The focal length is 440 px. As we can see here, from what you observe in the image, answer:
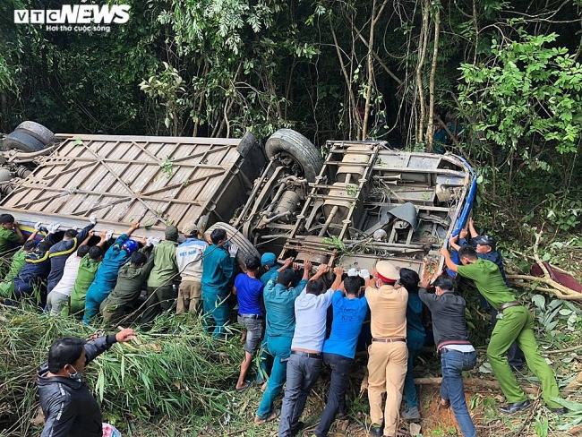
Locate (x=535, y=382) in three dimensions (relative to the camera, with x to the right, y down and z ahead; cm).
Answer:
(238, 160, 427)

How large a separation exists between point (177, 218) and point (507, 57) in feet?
16.3

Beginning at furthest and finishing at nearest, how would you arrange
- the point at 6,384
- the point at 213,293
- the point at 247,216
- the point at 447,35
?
the point at 447,35 > the point at 247,216 > the point at 213,293 > the point at 6,384

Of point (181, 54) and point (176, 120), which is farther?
point (176, 120)

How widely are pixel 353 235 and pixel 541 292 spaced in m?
2.37

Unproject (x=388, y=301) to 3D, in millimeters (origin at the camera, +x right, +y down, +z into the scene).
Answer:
(881, 751, 3975)

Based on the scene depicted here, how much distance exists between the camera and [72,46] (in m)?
11.5

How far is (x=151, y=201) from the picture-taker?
21.6 ft

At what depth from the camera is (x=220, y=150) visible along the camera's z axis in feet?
23.0

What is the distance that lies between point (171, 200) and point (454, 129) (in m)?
5.50

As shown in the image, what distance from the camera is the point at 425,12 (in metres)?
6.98

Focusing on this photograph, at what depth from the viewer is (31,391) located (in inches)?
156

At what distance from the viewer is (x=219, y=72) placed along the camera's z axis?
878 centimetres

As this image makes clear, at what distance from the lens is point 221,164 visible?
6.75m

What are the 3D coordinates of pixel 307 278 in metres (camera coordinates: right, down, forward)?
(0.18, 0.65, 4.74)

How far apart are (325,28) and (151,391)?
25.5 ft

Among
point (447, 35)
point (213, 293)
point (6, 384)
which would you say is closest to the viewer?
point (6, 384)

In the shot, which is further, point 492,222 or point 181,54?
point 181,54

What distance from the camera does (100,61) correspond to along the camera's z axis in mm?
11164

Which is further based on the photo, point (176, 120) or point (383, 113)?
point (176, 120)

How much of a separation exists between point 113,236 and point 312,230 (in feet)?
9.30

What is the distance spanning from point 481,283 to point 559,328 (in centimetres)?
147

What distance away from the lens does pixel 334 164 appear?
6137 mm
